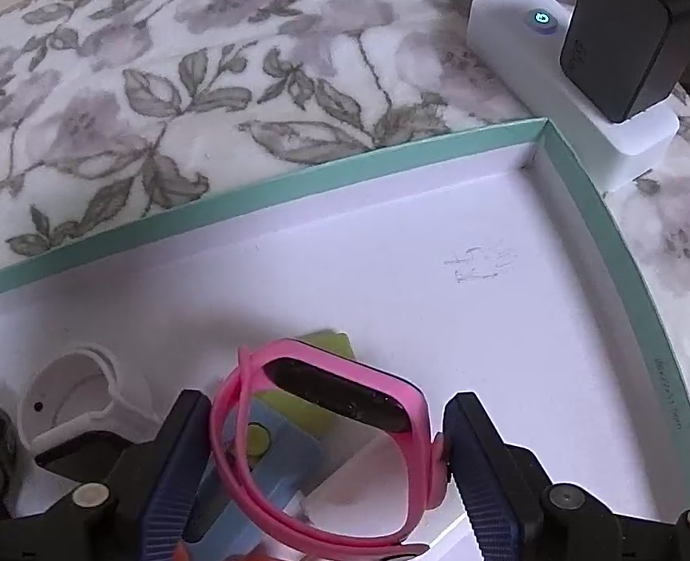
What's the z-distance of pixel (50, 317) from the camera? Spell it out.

Nineteen centimetres

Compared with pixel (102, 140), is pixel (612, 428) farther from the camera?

No

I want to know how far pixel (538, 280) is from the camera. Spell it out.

Eighteen centimetres

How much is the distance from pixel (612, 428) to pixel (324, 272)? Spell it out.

Thirteen centimetres

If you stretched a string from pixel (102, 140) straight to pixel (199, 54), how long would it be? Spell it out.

Seven centimetres

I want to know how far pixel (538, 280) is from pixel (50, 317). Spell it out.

Twenty-one centimetres

